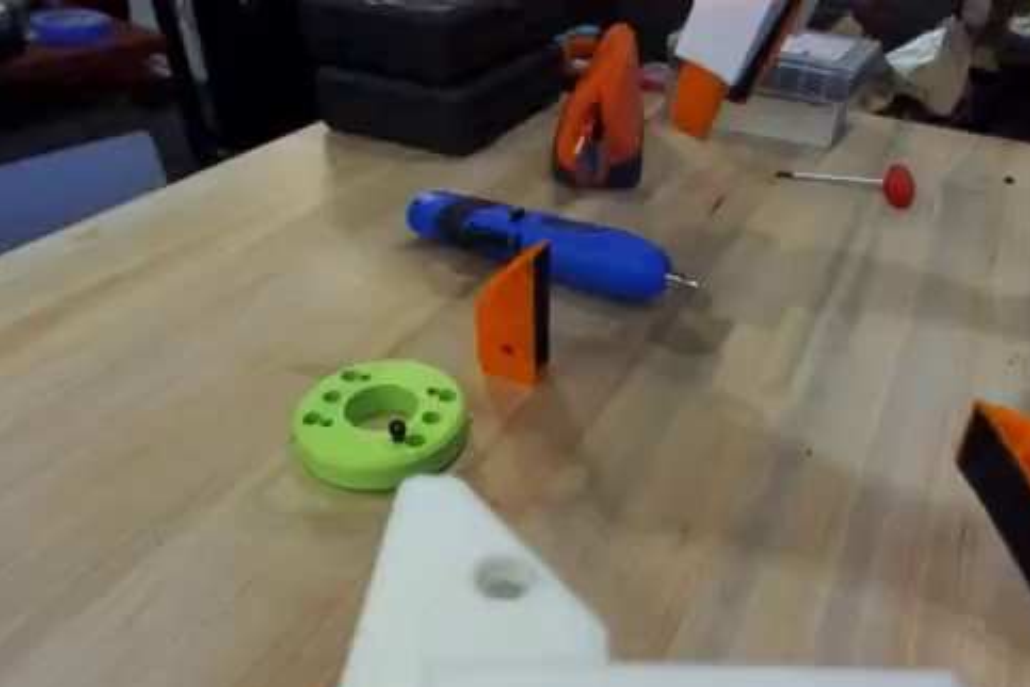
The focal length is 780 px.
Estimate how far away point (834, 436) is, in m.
0.44
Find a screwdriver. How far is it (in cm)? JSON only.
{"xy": [606, 263], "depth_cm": 52.0}
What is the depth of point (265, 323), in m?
0.50
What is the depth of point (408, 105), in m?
0.72
